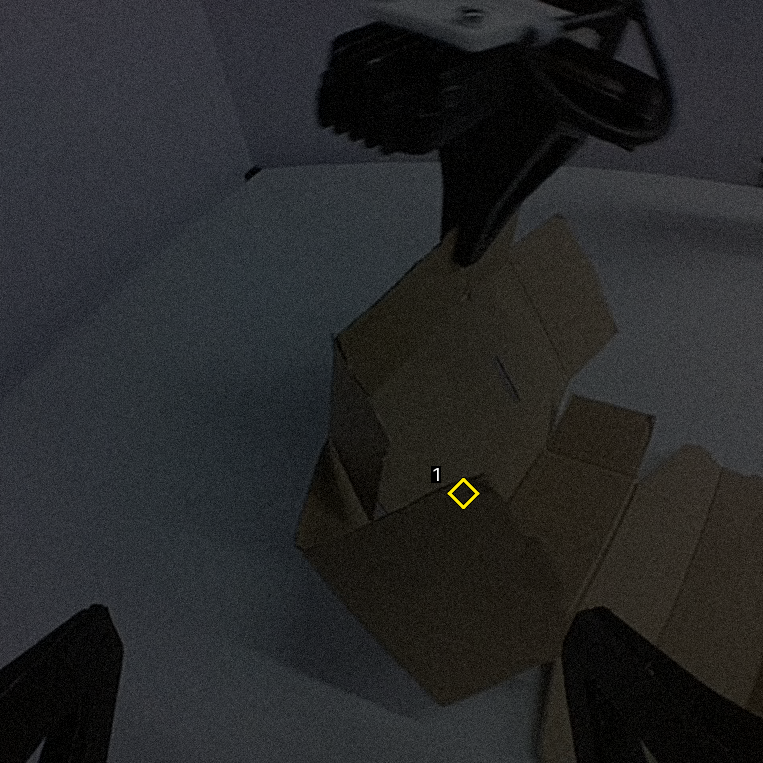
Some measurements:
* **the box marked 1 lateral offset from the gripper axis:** 0.034 m to the right.
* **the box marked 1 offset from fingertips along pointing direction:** 0.058 m.
